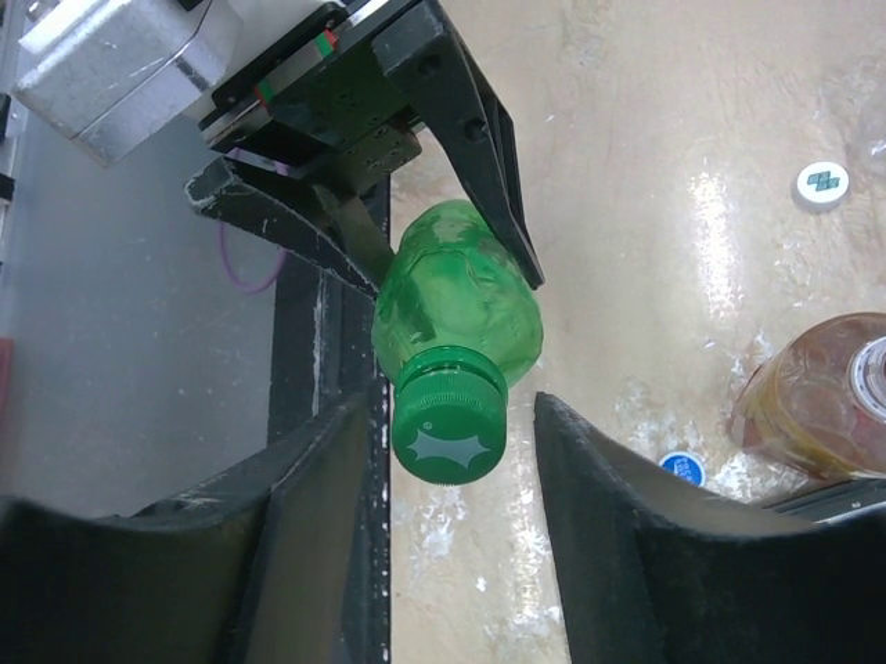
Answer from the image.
Question: If objects are stored in an array ordered by image column, with index 0 at the left, which gets the last index: the green cap at [450, 408] or the white cap at [823, 183]?
A. the green cap B. the white cap
Answer: B. the white cap

Question: If someone pokes the left side of the green cap at [450, 408] from the camera's perspective, does it slide closer or farther with respect to the white cap at [823, 183]?
A. farther B. closer
Answer: B. closer

Question: In a depth visualization where nearer surfaces are drawn brighter, which would appear brighter, the green cap at [450, 408] or the white cap at [823, 183]?
A. the white cap B. the green cap
Answer: B. the green cap

